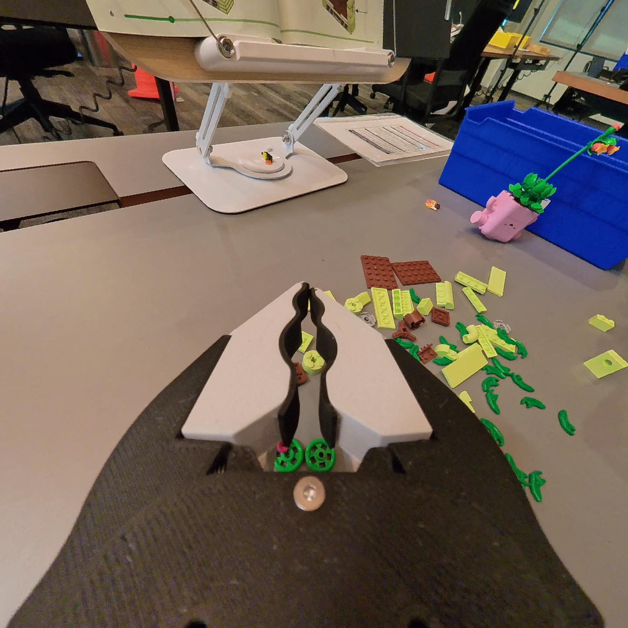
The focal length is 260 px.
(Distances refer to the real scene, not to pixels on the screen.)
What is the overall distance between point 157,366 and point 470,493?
19.0 cm

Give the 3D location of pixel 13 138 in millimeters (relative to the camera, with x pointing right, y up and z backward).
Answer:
(-1730, 1011, -1515)

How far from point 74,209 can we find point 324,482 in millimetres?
359

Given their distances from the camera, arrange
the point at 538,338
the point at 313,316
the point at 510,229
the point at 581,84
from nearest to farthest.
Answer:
the point at 313,316, the point at 538,338, the point at 510,229, the point at 581,84

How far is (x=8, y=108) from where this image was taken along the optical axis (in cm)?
137.6

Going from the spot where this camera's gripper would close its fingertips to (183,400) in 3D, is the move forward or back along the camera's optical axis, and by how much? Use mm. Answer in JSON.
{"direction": "back", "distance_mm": 80}

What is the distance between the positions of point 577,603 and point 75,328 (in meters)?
0.261

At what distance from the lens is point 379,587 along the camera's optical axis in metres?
0.040

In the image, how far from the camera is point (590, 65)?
130.5 cm

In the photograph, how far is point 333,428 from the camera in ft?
0.252

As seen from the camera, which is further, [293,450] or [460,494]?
[293,450]

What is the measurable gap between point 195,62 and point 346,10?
161 mm

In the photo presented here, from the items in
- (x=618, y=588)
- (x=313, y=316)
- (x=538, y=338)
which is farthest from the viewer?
(x=538, y=338)

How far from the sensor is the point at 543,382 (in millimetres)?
226

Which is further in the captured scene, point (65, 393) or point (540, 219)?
point (540, 219)

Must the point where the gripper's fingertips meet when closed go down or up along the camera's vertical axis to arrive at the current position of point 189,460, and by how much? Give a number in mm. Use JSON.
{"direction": "down", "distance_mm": 47}

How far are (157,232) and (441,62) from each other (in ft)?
7.037

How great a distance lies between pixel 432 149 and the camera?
55.0 centimetres

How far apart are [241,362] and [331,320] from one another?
1.53 inches

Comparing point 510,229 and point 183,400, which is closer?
point 183,400

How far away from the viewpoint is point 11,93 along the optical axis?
1832mm

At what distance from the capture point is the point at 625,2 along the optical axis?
3.945 metres

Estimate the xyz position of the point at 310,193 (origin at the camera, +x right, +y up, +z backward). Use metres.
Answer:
(-0.005, 0.166, -0.362)

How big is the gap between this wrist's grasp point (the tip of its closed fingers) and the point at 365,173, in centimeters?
35.8

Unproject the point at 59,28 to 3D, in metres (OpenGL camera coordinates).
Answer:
(-1.226, 1.376, -1.269)

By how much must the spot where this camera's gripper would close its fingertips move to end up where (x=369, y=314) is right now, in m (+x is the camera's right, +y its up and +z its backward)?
(0.050, -0.015, -0.085)

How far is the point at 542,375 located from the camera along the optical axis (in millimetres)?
230
